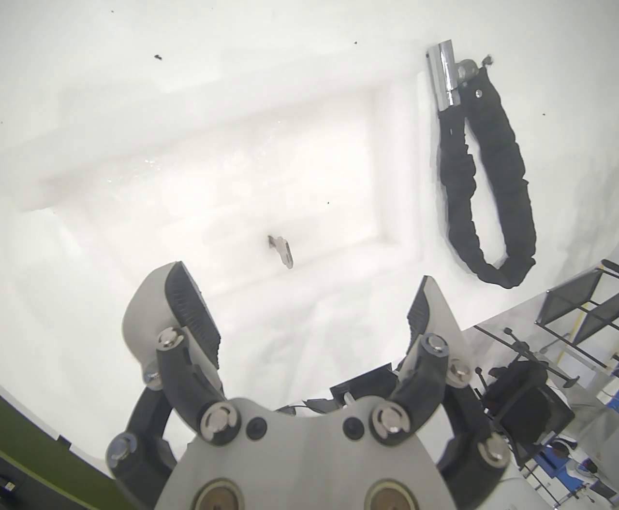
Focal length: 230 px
Check the length of the shiny metal cylinder.

Approximately 4.8 cm.

Guess how far the small metal key is from the lens.

Approximately 19.4 cm.

Before I pick it up, is the shiny metal cylinder wider than 4.9 cm? Return a boolean.

False

What is the depth value of the shiny metal cylinder?

Approximately 17.7 cm.

